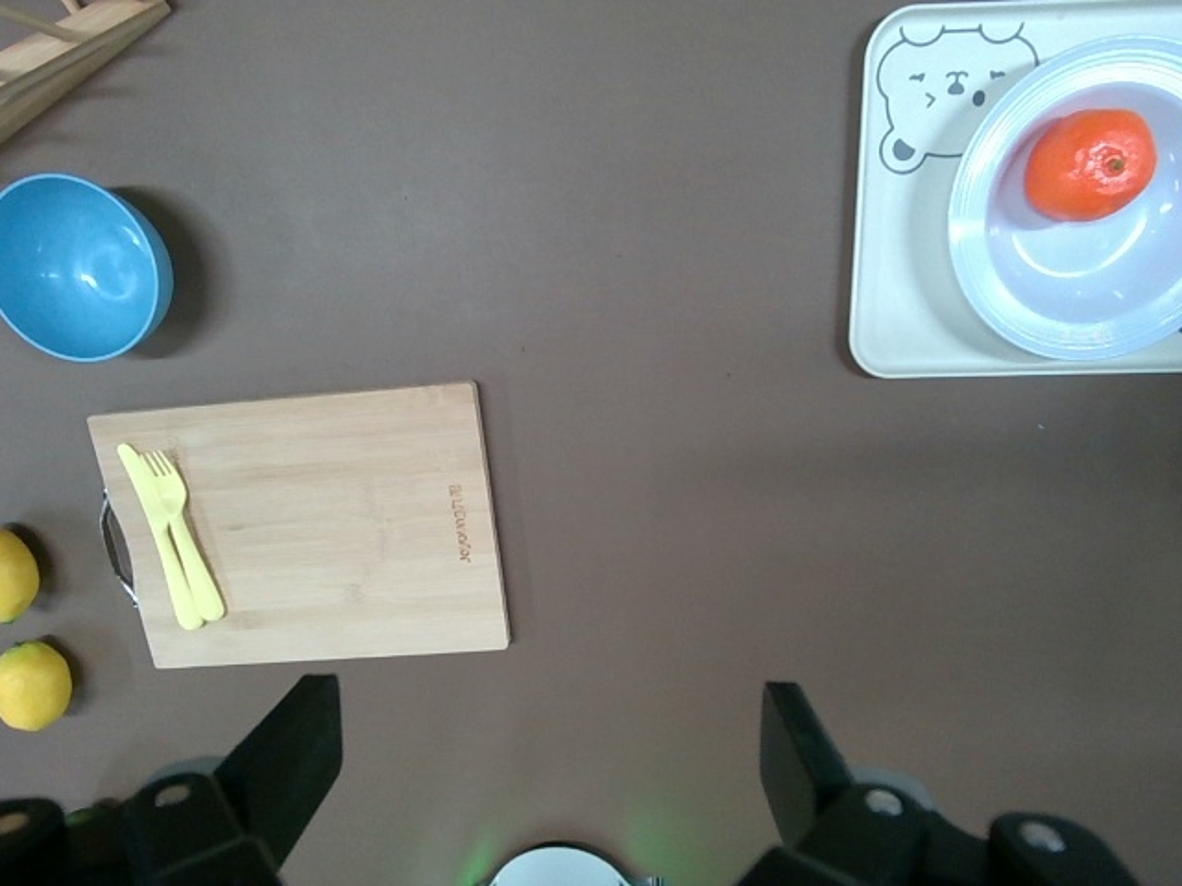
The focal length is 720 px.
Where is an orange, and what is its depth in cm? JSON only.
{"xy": [1094, 161], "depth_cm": 48.3}
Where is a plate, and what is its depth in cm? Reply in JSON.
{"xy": [1073, 290], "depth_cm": 55.3}
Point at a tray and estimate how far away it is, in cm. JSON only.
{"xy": [913, 323], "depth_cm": 56.2}
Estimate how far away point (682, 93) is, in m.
0.53
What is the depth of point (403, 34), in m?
0.53
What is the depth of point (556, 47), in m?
0.53
